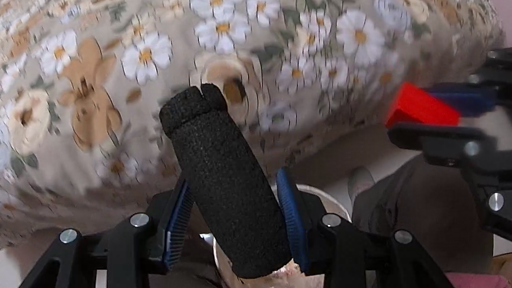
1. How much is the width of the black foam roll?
3.0 centimetres
